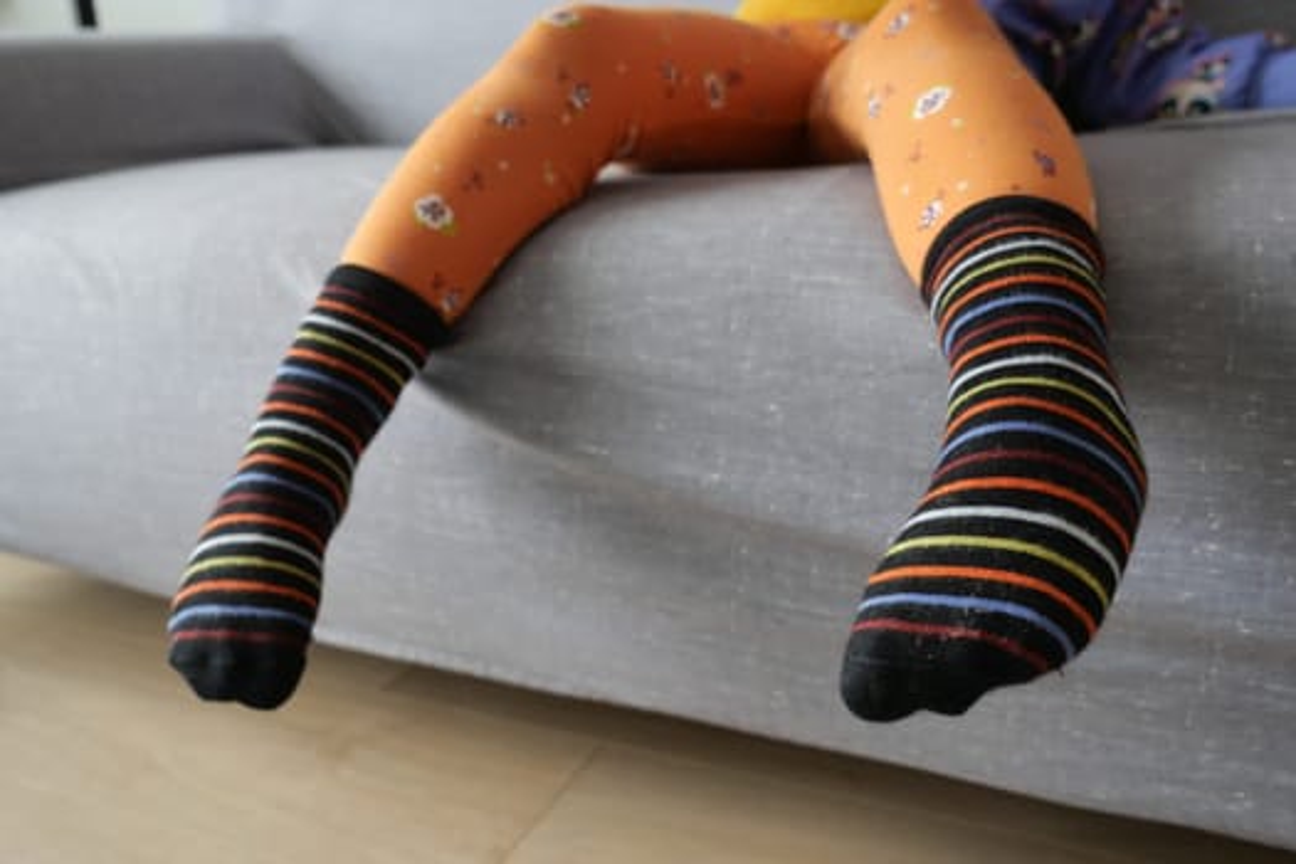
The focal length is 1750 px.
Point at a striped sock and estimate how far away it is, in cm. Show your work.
Position in the image: (1005, 475)
Opposite edges: (956, 712), (1060, 208)
Apparent size = √((1060 - 956)² + (712 - 208)²) = 515 px
Actual size ≈ 20.6 cm
Depth = focal length · actual size / apparent size = 1750 · 20.6 / 515 = 70.0 cm
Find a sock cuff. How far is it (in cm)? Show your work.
Position in the image: (1008, 225)
Opposite edges: (931, 245), (1087, 220)
Apparent size = √((1087 - 931)² + (245 - 220)²) = 158 px
Actual size ≈ 7.1 cm
Depth = focal length · actual size / apparent size = 1750 · 7.1 / 158 = 78.6 cm
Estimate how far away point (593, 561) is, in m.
0.93
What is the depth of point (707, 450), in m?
0.87
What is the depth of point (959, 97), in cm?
87.4
